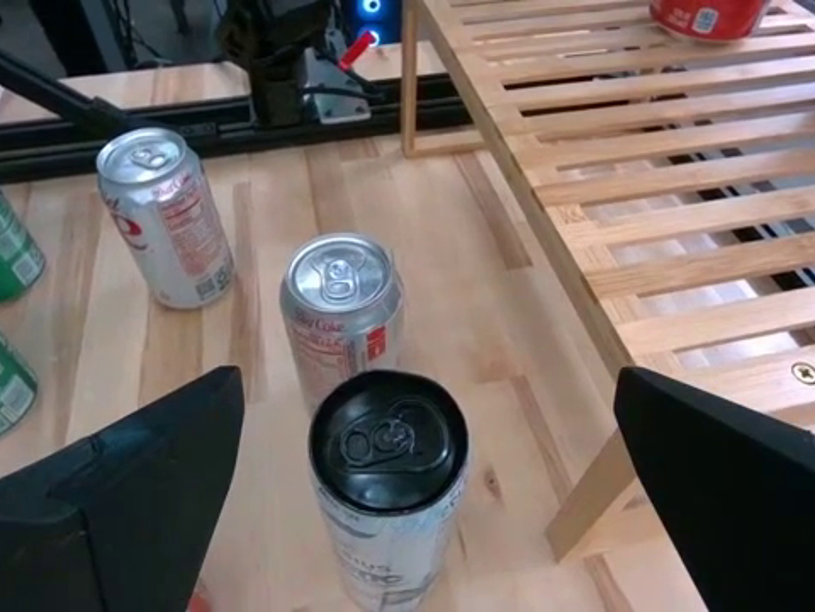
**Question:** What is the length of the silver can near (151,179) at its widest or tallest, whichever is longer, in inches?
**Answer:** 5.0

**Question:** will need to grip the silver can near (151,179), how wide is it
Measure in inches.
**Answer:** 2.4

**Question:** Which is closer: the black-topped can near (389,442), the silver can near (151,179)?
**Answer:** black-topped can

